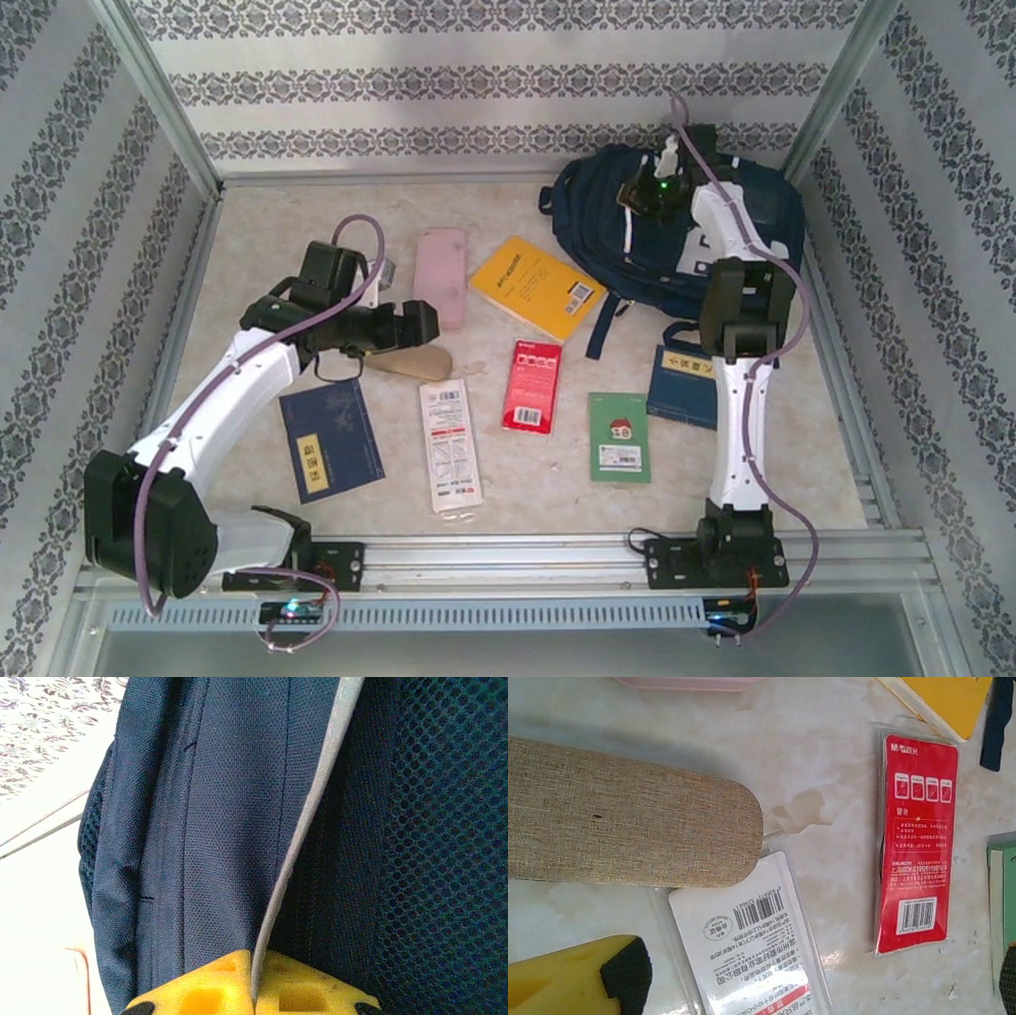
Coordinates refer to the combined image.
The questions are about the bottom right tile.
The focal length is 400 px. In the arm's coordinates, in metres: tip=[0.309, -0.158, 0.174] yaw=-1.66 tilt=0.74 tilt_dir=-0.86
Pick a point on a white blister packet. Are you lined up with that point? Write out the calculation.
White blister packet: at (751, 963)
Where the gripper would land, going straight down: (685, 890)
Error right in the image ≈ 0.046 m
Error up in the image ≈ -0.050 m
Image right, in the arm's axes = (cos(yaw), sin(yaw)) = (cos(-1.66), sin(-1.66)) = (-0.089, -0.996)
Image up, in the arm's axes = (-sin(yaw), cos(yaw)) = (0.996, -0.089)
Move = error right × image right + error up × image up = 0.046 × (-0.089, -0.996) + (-0.050) × (0.996, -0.089) = (-0.054, -0.041) m
Goal = tip + move = (0.309, -0.158) + (-0.054, -0.041) = (0.255, -0.199) m
Distance to move = √((-0.054)² + (-0.041)²) = 0.068 m
Lined up (within 0.02 m)? 0.068 ≥ 0.02, so no
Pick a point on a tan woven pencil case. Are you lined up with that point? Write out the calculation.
Tan woven pencil case: at (625, 814)
Where the gripper would land, going straight down: (685, 890)
Error right in the image ≈ -0.030 m
Error up in the image ≈ 0.037 m
Image right, in the arm's axes = (cos(yaw), sin(yaw)) = (cos(-1.66), sin(-1.66)) = (-0.089, -0.996)
Image up, in the arm's axes = (-sin(yaw), cos(yaw)) = (0.996, -0.089)
Move = error right × image right + error up × image up = -0.030 × (-0.089, -0.996) + 0.037 × (0.996, -0.089) = (0.040, 0.027) m
Goal = tip + move = (0.309, -0.158) + (0.040, 0.027) = (0.349, -0.131) m
Distance to move = √(0.040² + 0.027²) = 0.048 m
Lined up (within 0.02 m)? 0.048 ≥ 0.02, so no
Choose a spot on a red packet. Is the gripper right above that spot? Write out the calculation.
Red packet: at (915, 844)
Where the gripper would land, going straight down: (685, 890)
Error right in the image ≈ 0.174 m
Error up in the image ≈ 0.022 m
Image right, in the arm's axes = (cos(yaw), sin(yaw)) = (cos(-1.66), sin(-1.66)) = (-0.089, -0.996)
Image up, in the arm's axes = (-sin(yaw), cos(yaw)) = (0.996, -0.089)
Move = error right × image right + error up × image up = 0.174 × (-0.089, -0.996) + 0.022 × (0.996, -0.089) = (0.006, -0.175) m
Goal = tip + move = (0.309, -0.158) + (0.006, -0.175) = (0.315, -0.333) m
Distance to move = √(0.006² + (-0.175)²) = 0.175 m
Lined up (within 0.02 m)? 0.175 ≥ 0.02, so no
